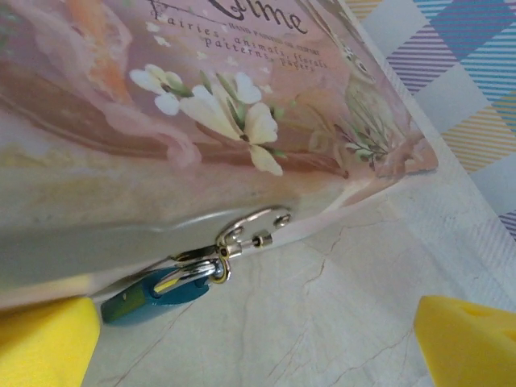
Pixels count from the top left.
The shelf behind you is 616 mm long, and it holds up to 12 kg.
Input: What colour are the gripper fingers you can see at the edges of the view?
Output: Bright yellow
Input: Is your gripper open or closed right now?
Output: Your gripper is open.
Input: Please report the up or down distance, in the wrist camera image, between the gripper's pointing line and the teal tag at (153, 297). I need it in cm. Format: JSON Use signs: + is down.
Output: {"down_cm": -0.7}
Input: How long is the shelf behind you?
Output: 616 mm
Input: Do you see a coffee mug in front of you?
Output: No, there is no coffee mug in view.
